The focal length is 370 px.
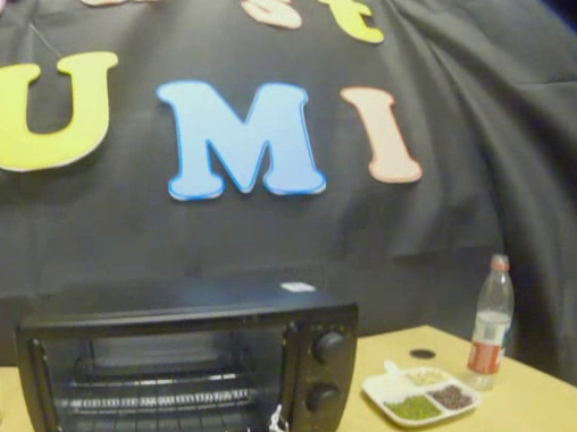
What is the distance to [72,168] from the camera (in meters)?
0.648

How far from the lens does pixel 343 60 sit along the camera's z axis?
1.031 m

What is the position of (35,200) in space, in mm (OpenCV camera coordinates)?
(-498, -55, 605)

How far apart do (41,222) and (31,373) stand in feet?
1.473

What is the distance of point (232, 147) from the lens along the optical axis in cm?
81.1

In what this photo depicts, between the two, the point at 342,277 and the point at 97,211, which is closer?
the point at 97,211

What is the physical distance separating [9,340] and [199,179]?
574mm

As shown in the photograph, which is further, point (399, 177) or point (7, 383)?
point (399, 177)

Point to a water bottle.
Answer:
(490, 320)

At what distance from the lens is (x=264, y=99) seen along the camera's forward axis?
2.868 ft

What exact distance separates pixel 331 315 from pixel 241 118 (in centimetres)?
62.2

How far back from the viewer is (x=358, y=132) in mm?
965

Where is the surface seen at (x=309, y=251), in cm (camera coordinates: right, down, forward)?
(4.9, 8.8, 83.1)

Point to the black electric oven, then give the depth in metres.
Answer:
[186,377], 0.485 metres

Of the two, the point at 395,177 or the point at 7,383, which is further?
the point at 395,177

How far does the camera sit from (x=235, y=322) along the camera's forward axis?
0.335 meters

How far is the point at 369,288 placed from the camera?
872 millimetres

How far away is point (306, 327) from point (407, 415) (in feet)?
0.834

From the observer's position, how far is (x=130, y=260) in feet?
2.215
